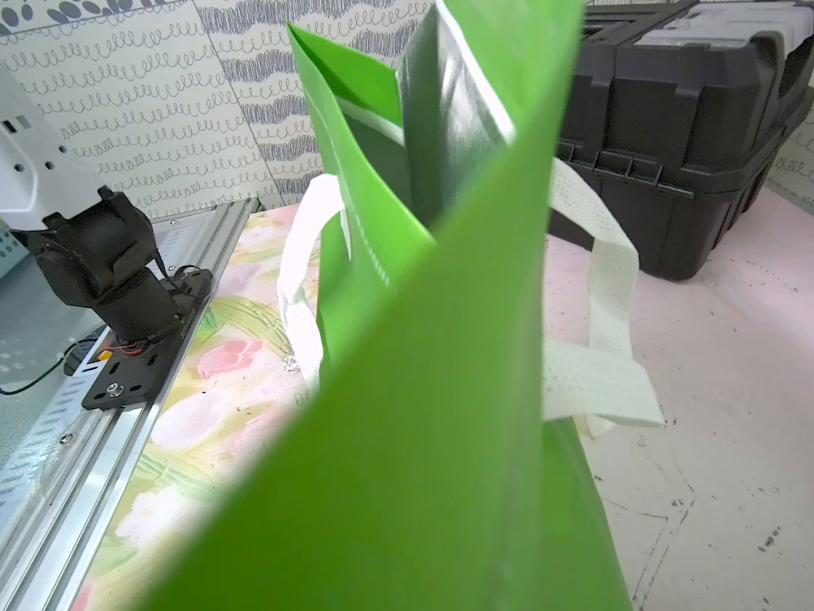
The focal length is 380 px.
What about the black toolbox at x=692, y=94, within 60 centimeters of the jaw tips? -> yes
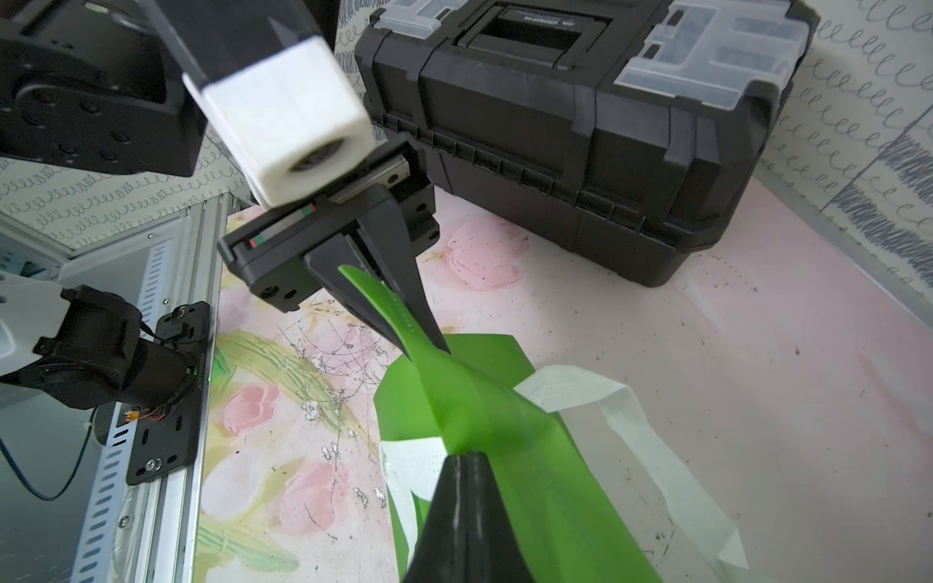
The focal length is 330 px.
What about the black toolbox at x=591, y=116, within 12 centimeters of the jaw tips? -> no
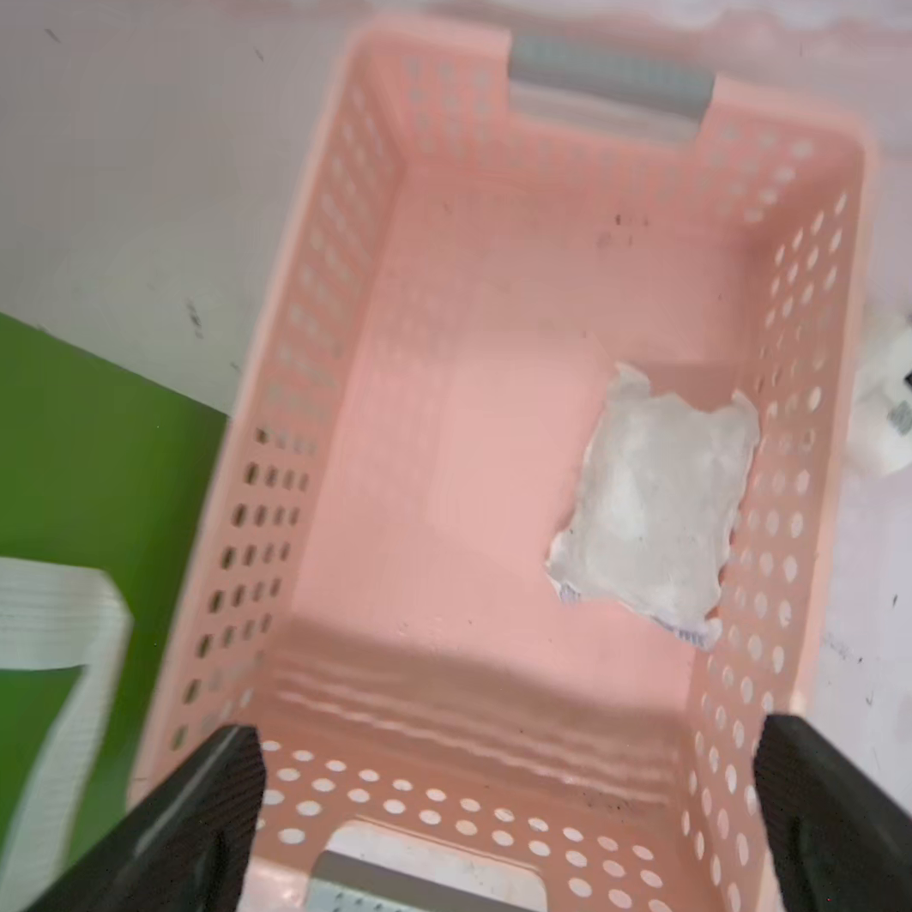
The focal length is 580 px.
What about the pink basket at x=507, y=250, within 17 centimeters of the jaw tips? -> no
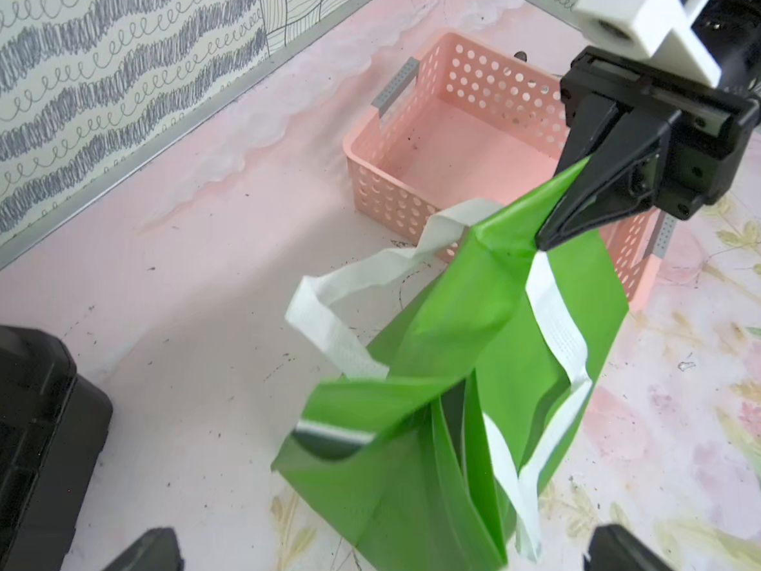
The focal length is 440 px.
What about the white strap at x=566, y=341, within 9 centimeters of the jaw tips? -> no
